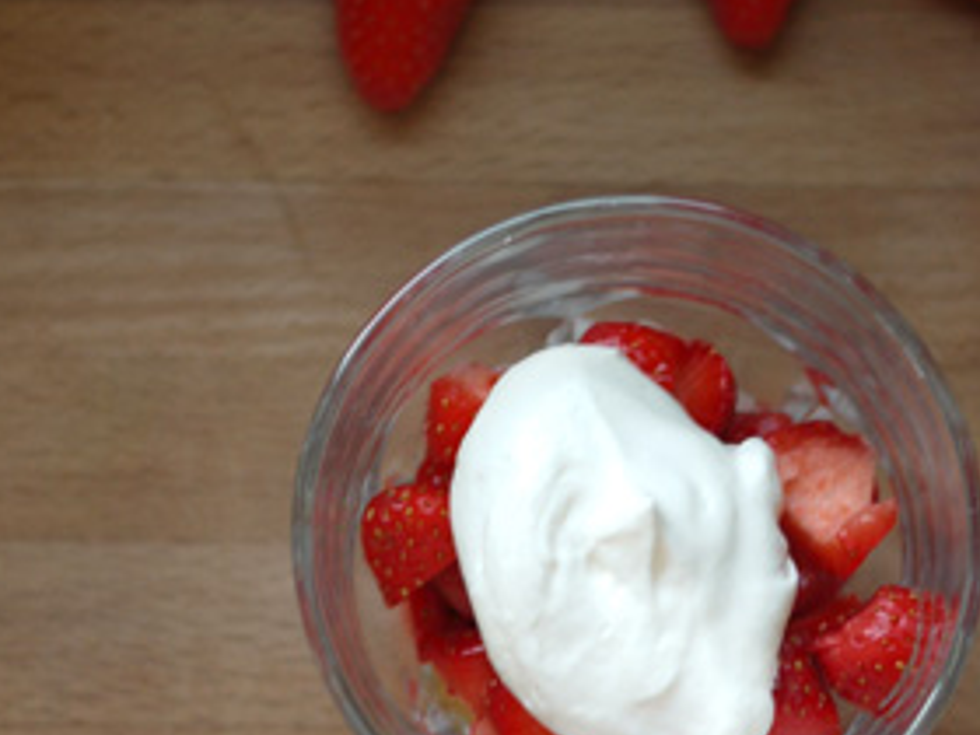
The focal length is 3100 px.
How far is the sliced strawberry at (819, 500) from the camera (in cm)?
40.4
